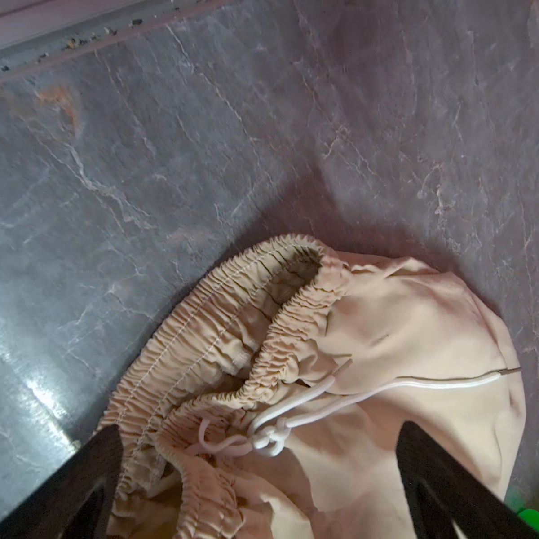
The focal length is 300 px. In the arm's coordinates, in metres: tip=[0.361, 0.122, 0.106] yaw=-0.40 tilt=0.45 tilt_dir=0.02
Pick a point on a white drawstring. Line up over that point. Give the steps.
White drawstring: pixel (267, 440)
Going straight down, the gripper lands at: (196, 326)
Error right in the image ≈ 0.038 m
Error up in the image ≈ -0.078 m
Image right, in the arm's axes = (cos(yaw), sin(yaw)) = (cos(-0.40), sin(-0.40)) = (0.921, -0.389)
Image up, in the arm's axes = (-sin(yaw), cos(yaw)) = (0.389, 0.921)
Move = error right × image right + error up × image up = 0.038 × (0.921, -0.389) + (-0.078) × (0.389, 0.921) = (0.005, -0.087) m
Goal = tip + move = (0.361, 0.122) + (0.005, -0.087) = (0.366, 0.035) m
Length of the move = √(0.005² + (-0.087)²) = 0.087 m
Lined up before the move (within 0.02 m)? 0.087 ≥ 0.02, so no
